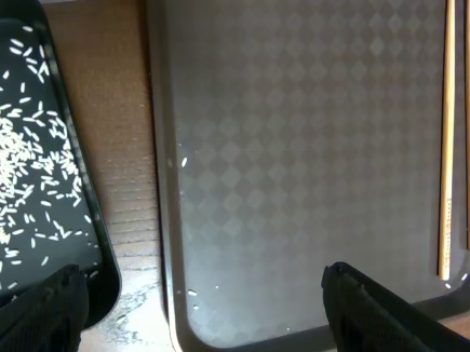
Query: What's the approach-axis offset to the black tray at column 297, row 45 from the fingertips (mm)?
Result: 190 millimeters.
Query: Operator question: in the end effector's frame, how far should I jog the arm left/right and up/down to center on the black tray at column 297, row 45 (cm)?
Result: Shift 6.8 centimeters to the right and 3.4 centimeters up.
